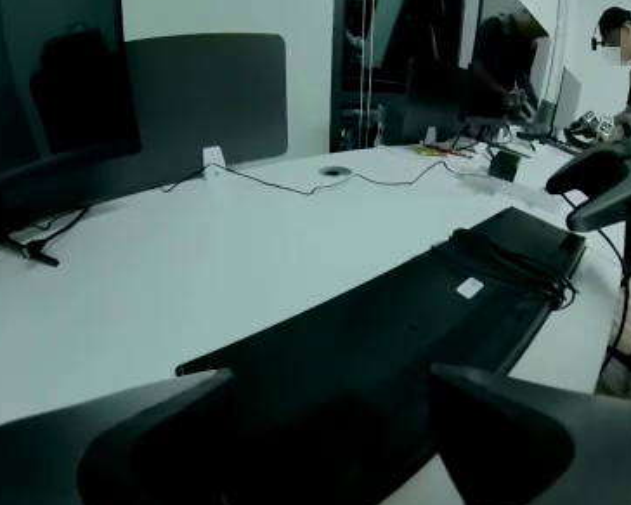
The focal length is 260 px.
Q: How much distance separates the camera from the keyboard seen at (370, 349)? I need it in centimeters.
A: Looks like 15.2 cm.
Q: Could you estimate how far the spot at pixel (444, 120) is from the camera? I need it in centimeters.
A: It's roughly 72.5 cm from the lens.
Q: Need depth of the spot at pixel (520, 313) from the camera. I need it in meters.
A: Maybe 0.165 m.
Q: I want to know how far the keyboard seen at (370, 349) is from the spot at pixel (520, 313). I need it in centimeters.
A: I get 12.4 cm.
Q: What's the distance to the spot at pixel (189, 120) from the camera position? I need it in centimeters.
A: Looks like 40.5 cm.
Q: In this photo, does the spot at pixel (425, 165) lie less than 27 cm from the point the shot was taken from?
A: Nope.
